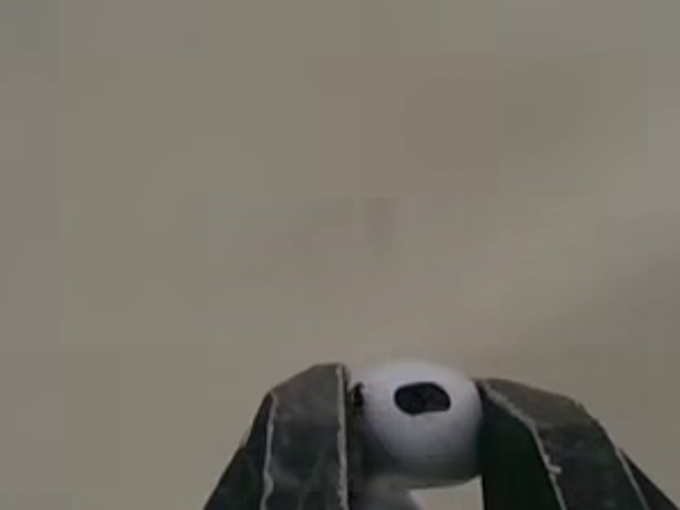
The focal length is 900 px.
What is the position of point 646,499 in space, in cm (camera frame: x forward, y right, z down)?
(7.0, 2.4, 1.9)

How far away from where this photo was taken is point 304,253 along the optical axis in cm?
13.1

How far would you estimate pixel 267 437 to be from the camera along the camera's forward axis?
0.255 feet

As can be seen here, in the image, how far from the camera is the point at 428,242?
0.132 meters

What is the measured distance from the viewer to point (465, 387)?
9.5 cm

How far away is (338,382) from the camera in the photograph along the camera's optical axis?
0.087 m

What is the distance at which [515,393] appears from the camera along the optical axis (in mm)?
90

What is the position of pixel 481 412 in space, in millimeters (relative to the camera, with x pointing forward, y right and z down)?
(93, 15, 16)

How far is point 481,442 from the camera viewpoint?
9.2cm

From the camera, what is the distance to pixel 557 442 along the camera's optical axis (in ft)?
0.250

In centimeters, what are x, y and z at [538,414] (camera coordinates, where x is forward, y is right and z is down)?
(8.3, 1.9, 1.5)

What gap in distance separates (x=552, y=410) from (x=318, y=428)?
0.074 feet

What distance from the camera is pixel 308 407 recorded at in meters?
0.082
